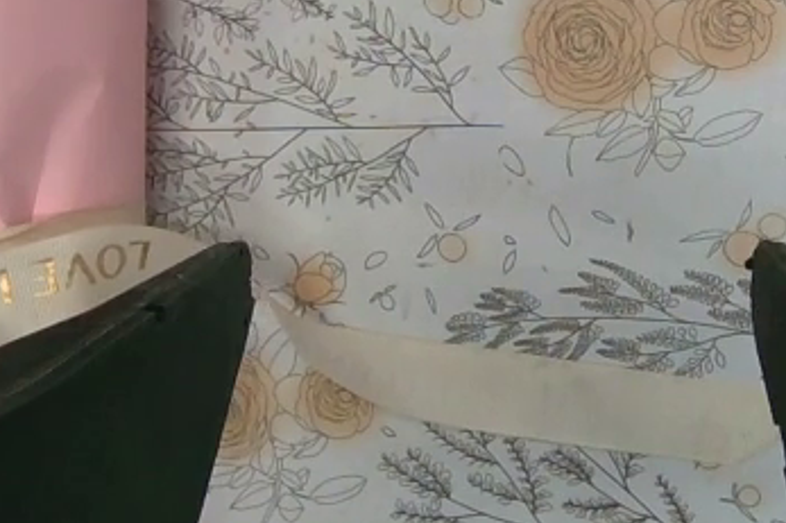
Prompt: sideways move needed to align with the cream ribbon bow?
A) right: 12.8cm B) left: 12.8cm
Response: B

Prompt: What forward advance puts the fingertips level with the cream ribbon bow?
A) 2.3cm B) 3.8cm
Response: B

